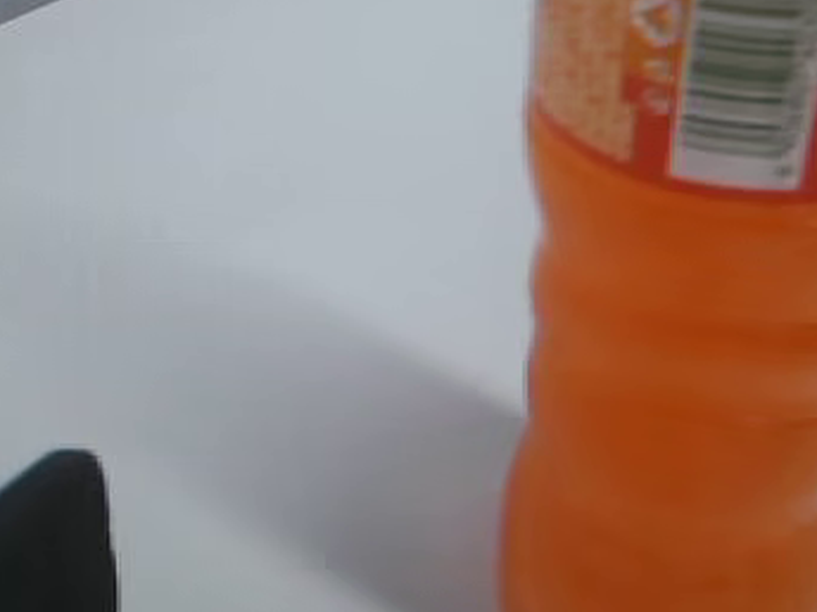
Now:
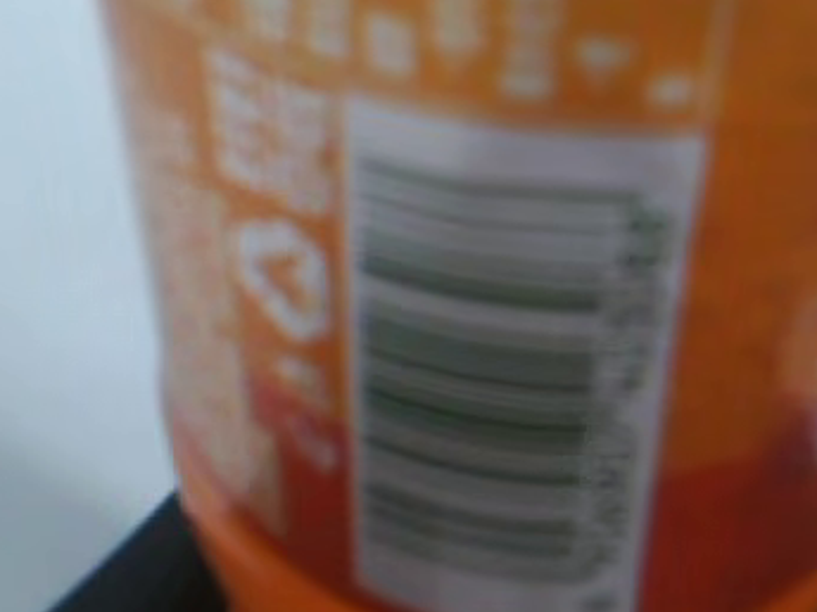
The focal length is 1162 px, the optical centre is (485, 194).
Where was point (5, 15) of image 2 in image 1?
[272, 8]
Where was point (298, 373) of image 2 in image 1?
[656, 64]
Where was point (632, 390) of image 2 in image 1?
[811, 56]
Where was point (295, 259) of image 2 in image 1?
[666, 7]
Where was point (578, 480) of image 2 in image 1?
[782, 101]
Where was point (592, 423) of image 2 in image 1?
[791, 72]
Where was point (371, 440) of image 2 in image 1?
[690, 91]
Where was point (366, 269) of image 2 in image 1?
[701, 6]
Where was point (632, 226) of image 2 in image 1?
out of view
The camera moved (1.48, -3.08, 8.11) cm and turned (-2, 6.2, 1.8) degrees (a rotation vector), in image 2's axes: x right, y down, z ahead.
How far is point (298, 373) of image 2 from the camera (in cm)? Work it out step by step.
Match in image 1: (656, 64)
Lens distortion: small
Without the rotation = (656, 64) rotated by (2, -6.2, -1.8) degrees = (525, 21)
Shift in y = 21 - 373 = -352 px
Pixels from centre = 21 - 194 = -173 px
Depth = (focal length * move down - pixels from centre * move ahead) / shift = (1162 * (-3.08) - (-173) * 8.11) / (-352) = (-3578.96 - (-1403.03)) / (-352) = -2175.93 / (-352) = 6.2 cm
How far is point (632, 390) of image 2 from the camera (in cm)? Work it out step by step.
Match in image 1: (811, 56)
Lens distortion: small
Without the rotation = (811, 56) rotated by (2, -6.2, -1.8) degrees = (675, 10)
Shift in y = 10 - 390 = -380 px
Pixels from centre = 10 - 194 = -184 px
Depth = (focal length * move down - pixels from centre * move ahead) / shift = (1162 * (-3.08) - (-184) * 8.11) / (-380) = (-3578.96 - (-1492.24)) / (-380) = -2086.72 / (-380) = 5.5 cm
